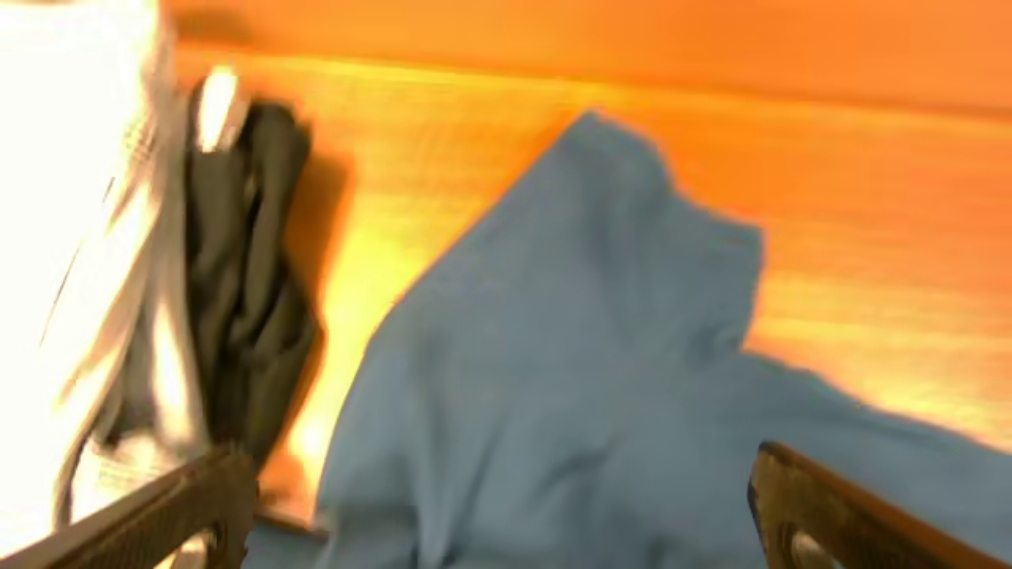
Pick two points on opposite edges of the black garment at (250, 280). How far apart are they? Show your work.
Real size ≈ 19.2 cm
Edges: (245, 124), (257, 460)
Apparent size = √((257 − 245)² + (460 − 124)²) = 336 px
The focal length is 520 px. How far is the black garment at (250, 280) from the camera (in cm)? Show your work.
Depth = focal length × real size ÷ apparent size = 520 × 19.2 ÷ 336 = 29.7 cm
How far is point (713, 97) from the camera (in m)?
0.363
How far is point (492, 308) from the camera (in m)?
0.313
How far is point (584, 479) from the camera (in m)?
0.288
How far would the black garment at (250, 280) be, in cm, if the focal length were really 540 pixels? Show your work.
Depth = focal length × real size ÷ apparent size = 540 × 19.2 ÷ 336 = 30.9 cm
